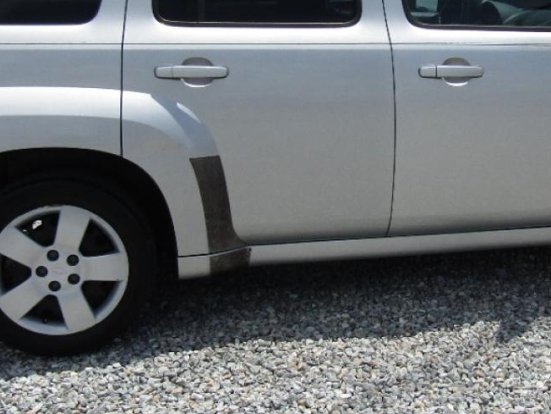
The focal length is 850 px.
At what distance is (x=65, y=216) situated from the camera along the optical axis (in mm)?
3363

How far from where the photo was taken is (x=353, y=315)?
382 centimetres

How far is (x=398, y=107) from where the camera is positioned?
3460 mm

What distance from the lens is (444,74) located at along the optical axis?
3.48m

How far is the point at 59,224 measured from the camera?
337 cm

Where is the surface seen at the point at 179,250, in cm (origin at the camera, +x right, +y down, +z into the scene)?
(-38, 17, 351)

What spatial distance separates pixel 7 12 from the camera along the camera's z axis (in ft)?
10.8

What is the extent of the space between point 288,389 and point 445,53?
1489mm

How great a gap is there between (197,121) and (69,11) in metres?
0.64

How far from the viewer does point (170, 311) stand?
13.0 ft

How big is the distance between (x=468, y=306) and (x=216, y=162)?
136cm

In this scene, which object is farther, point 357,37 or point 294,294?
point 294,294

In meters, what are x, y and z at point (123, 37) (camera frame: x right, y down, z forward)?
(-0.58, -0.65, 3.28)

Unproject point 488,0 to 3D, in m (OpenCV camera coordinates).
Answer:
(0.95, -0.92, 3.70)

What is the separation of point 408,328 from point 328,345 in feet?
1.23

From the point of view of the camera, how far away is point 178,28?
10.9 ft

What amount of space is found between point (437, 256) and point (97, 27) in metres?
2.12

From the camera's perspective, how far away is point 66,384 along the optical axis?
3.36m

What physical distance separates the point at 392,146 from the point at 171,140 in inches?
35.6
